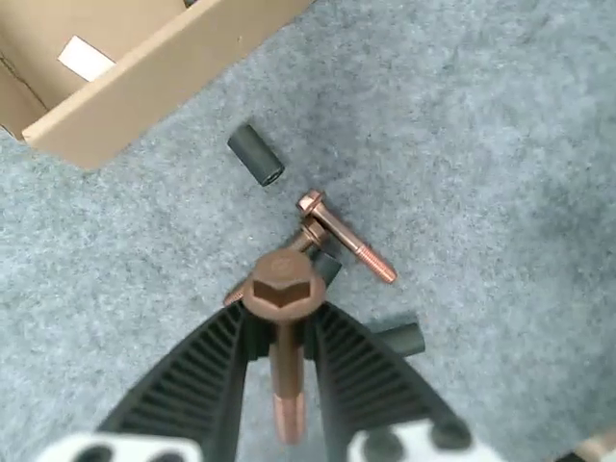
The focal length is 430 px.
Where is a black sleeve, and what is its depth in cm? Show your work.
Position in the image: (255, 157)
Opposite edges: (235, 130), (275, 179)
Size in pixels = √((275 − 235)² + (179 − 130)²) = 63 px
Actual size ≈ 3.7 cm
Depth = focal length × actual size / size in pixels = 430 × 3.7 / 63 = 25.3 cm
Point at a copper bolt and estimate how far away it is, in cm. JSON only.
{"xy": [284, 294], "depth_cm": 12.3}
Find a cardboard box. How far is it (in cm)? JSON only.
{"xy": [145, 81], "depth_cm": 21.8}
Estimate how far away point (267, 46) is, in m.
0.27
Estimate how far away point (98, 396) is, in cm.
26.0
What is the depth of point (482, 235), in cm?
27.1
